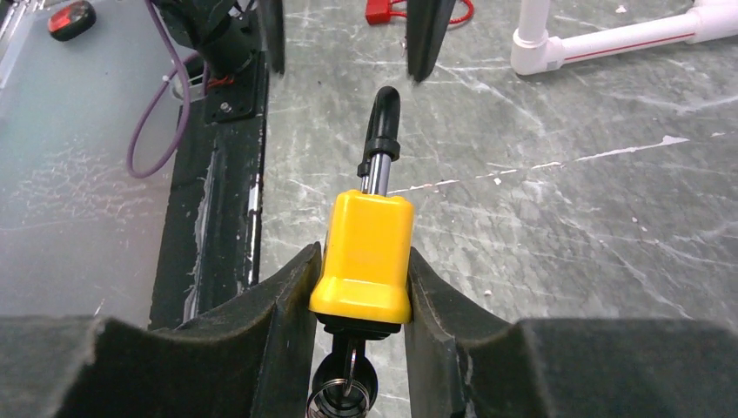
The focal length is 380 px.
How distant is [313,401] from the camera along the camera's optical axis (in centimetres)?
11.2

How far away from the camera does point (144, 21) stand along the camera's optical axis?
632 millimetres

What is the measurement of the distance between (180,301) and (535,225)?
0.367 metres

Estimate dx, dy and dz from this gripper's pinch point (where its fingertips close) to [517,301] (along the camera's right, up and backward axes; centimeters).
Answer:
(12.9, -6.3, -17.8)

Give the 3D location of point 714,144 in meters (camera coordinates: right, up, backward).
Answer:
(0.311, 0.057, -0.342)

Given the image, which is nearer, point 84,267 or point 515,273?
point 515,273

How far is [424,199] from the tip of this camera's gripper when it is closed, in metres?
0.245

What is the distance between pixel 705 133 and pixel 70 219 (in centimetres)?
72.3

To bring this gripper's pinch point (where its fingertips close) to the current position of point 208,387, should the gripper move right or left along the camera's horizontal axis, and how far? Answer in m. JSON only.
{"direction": "left", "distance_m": 0.019}

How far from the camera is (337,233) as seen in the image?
0.340ft

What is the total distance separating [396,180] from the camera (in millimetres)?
402

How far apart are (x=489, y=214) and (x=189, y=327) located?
0.327m

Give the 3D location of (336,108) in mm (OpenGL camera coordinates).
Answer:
(-48, 121, -462)

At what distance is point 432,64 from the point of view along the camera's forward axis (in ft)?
0.412

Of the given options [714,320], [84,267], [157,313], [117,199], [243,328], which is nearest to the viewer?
[243,328]

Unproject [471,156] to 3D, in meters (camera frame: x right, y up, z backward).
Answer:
(0.100, 0.053, -0.394)

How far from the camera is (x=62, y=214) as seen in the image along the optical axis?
0.493 m

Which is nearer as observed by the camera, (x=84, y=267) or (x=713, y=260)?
(x=713, y=260)

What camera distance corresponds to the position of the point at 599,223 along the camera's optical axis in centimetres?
33.8

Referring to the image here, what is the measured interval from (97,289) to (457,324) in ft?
1.624

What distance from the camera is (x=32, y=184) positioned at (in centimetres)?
53.2

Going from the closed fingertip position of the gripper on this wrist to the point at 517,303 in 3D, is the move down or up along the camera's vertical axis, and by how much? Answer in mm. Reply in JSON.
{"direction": "down", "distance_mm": 65}

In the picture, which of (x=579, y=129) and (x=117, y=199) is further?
(x=117, y=199)

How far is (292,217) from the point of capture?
0.413 m

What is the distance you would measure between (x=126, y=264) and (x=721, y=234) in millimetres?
592

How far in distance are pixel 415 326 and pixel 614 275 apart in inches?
11.70

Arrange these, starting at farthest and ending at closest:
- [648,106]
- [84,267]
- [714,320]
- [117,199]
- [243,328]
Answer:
[117,199]
[84,267]
[648,106]
[714,320]
[243,328]
